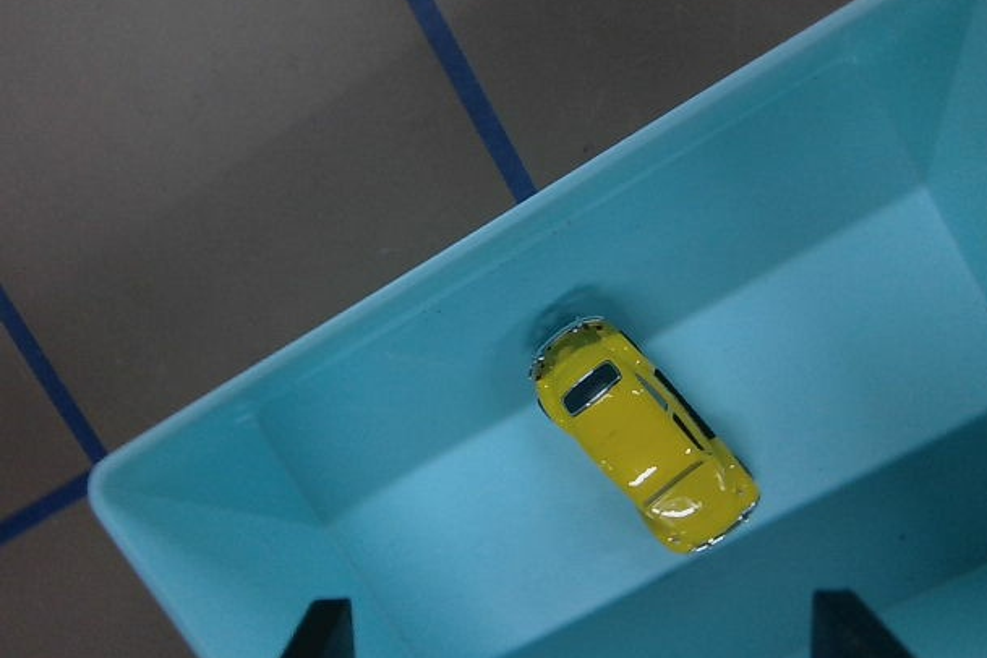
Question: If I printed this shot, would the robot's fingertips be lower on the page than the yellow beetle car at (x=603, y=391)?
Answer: Yes.

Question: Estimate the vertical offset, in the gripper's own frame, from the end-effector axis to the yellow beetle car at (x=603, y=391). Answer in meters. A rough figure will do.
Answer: Move the gripper 0.03m up.

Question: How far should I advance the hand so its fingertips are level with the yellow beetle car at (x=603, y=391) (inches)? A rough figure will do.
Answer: Looks like 5in.

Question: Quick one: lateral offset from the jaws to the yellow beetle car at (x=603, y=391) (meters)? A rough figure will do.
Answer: 0.02m right, roughly.

